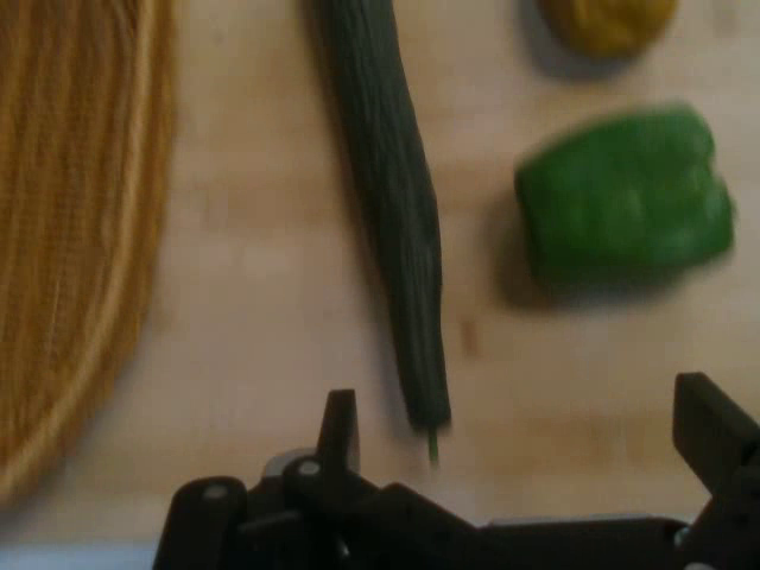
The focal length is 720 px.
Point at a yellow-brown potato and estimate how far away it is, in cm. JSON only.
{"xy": [608, 21], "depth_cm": 32.3}
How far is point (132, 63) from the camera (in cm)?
35.9
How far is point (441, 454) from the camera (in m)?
0.325
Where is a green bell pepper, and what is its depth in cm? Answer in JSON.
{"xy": [624, 196], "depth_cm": 28.4}
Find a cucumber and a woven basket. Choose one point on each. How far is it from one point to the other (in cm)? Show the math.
Cucumber: at (392, 226), depth ≈ 31.9 cm
Woven basket: at (71, 238), depth ≈ 34.7 cm
Difference in the image plane ≈ 15.3 cm
Depth difference = 34.7 - 31.9 = 2.8 cm
Straight-line distance = √(difference in the image plane² + depth difference²) = √(15.3² + 2.8²) = 15.6 cm
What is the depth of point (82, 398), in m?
0.328
